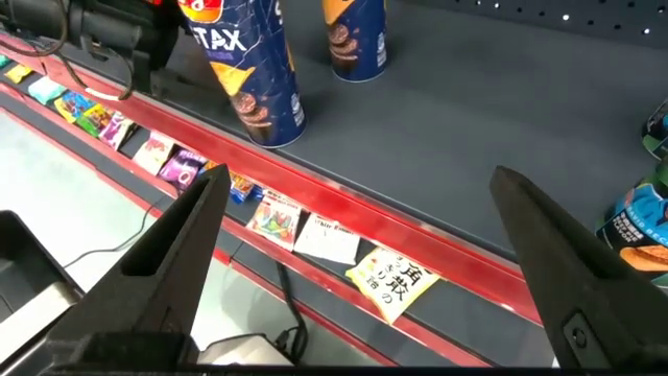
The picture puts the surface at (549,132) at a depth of 318 mm.
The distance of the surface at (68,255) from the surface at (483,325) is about 1654 mm.
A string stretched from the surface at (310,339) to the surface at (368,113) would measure 932 mm.
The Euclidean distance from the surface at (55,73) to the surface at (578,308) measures 694 mm.
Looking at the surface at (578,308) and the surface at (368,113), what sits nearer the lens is the surface at (578,308).
